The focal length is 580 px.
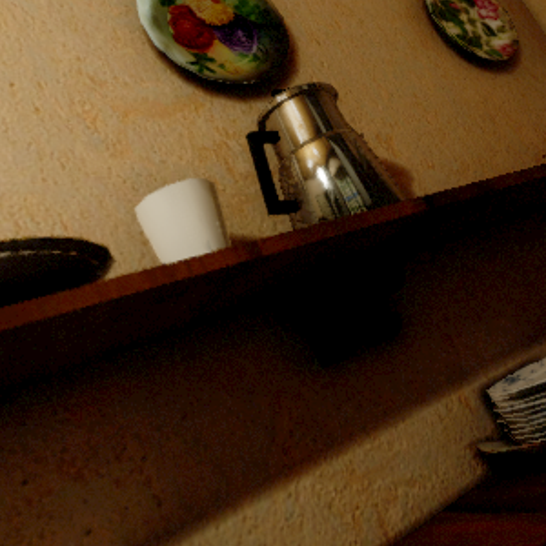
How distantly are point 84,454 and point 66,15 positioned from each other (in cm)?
70

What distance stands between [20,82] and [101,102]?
120mm

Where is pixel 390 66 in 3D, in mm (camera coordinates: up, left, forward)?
(469, -265, 1255)

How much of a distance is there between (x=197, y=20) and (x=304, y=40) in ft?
0.79

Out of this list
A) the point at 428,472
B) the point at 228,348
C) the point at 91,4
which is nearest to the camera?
the point at 228,348

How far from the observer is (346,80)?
46.4 inches

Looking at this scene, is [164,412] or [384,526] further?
[384,526]

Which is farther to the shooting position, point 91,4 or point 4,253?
point 91,4

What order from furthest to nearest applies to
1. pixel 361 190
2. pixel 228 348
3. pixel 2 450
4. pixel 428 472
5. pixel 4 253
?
pixel 428 472
pixel 228 348
pixel 361 190
pixel 2 450
pixel 4 253

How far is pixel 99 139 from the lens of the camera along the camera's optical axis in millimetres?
901

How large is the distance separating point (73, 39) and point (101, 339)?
1.84 feet

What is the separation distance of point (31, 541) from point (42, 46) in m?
0.71

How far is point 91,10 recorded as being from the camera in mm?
983

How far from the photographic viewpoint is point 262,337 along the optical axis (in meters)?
0.89

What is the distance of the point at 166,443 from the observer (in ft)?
2.59

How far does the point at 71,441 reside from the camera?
0.74 m

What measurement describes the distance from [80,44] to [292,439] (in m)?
0.71

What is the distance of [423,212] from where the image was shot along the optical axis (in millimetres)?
737

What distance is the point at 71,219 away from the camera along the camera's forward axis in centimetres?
84

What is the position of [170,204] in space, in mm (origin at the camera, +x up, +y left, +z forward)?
(90, 129, 731)

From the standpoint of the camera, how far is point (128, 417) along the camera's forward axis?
0.78 m

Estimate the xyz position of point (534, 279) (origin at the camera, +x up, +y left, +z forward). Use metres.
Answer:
(-0.01, -0.53, 1.18)

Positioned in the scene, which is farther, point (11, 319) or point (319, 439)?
point (319, 439)
